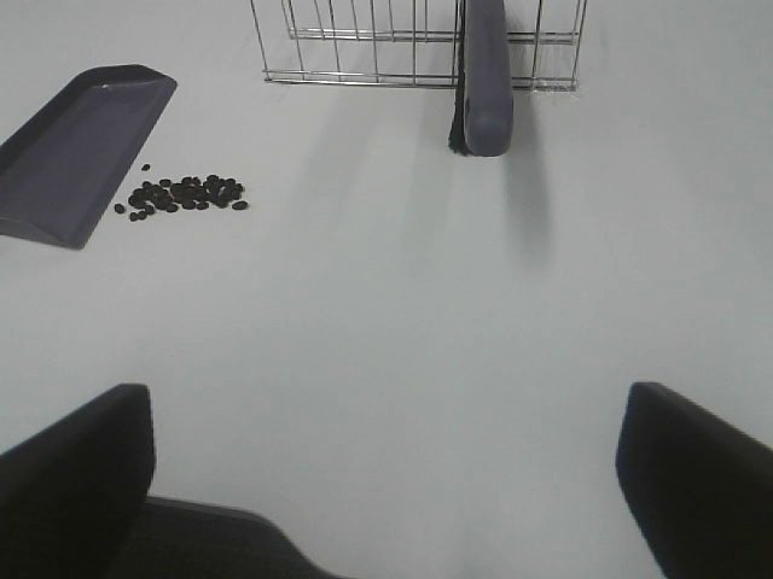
- Is the brush at [486, 72] to the gripper's left or to its right? Format: JSON
- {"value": "right"}
- you need to point at the brush at [486, 72] - up or down in your camera picture? Format: JSON
- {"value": "up"}
- Tell me the along-axis distance from the gripper's tips to the brush at [486, 72]. [centimetres] Round it. Format: JSON
- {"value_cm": 27}
